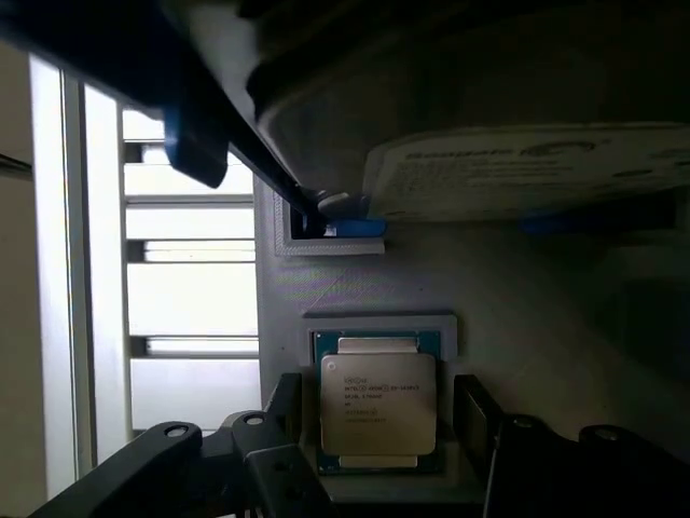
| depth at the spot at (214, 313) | 0.170 metres |
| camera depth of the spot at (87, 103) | 0.168 metres |
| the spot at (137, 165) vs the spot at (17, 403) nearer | the spot at (137, 165) |
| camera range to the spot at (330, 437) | 0.150 metres |
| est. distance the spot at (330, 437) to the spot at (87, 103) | 0.161 metres |
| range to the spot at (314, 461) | 0.155 metres |
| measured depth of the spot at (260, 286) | 0.162 metres |
